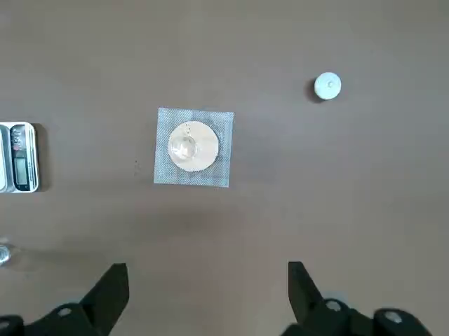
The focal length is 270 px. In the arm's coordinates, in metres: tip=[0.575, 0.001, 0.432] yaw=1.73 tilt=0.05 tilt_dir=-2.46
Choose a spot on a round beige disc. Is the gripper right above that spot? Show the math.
Round beige disc: pixel (193, 141)
Where the gripper would land: (225, 188)
Error right in the image ≈ -0.050 m
Error up in the image ≈ 0.078 m
Image right, in the arm's axes = (cos(yaw), sin(yaw)) = (cos(1.73), sin(1.73)) = (-0.159, 0.987)
Image up, in the arm's axes = (-sin(yaw), cos(yaw)) = (-0.987, -0.159)
Move = error right · image right + error up · image up = -0.050 · (-0.159, 0.987) + 0.078 · (-0.987, -0.159) = (-0.069, -0.062) m
Goal = tip + move = (0.575, 0.001) + (-0.069, -0.062) = (0.506, -0.061) m
Length of the move = √((-0.069)² + (-0.062)²) = 0.093 m
Lined up (within 0.02 m)? 0.093 ≥ 0.02, so no
